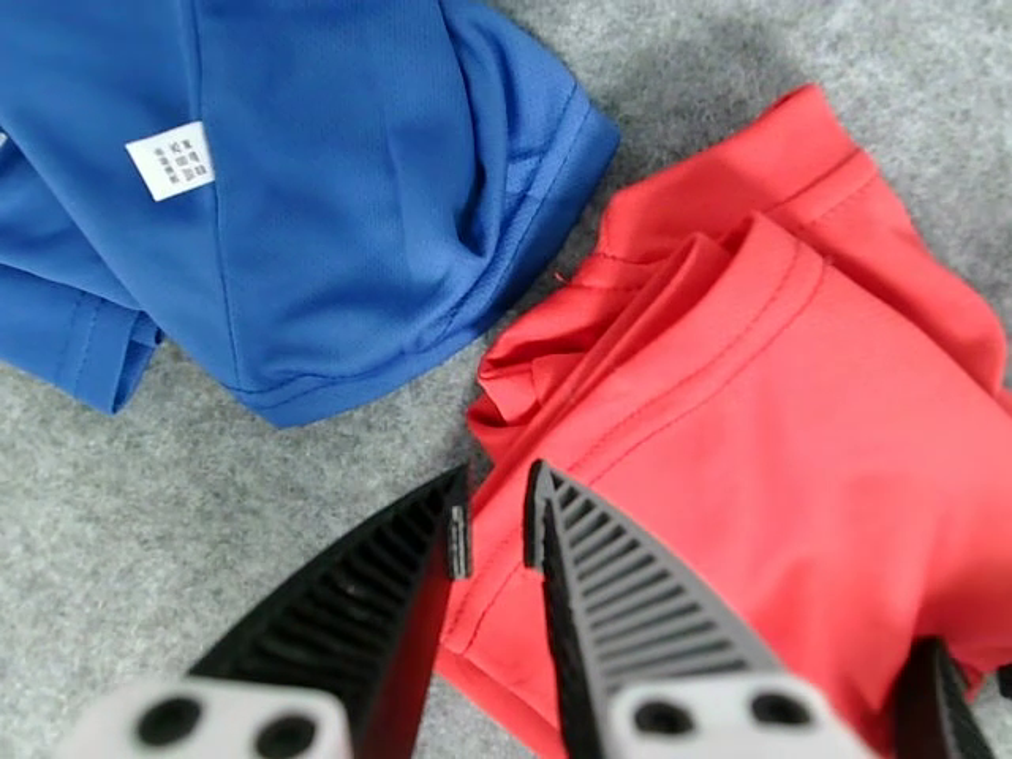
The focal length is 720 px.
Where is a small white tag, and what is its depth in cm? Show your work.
Pixel: (169, 158)
Endpoints: (139, 173), (208, 151)
Span in the image = sqrt((208 - 139)^2 + (173 - 151)^2) = 72 px
Actual span: about 1.5 cm
Depth = focal length * actual span / span in the image = 720 * 1.5 / 72 = 15.0 cm
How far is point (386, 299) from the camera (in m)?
0.167
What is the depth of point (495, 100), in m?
0.163
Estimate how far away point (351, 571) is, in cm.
10.0
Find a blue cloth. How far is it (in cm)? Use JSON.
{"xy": [408, 157], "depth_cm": 16.1}
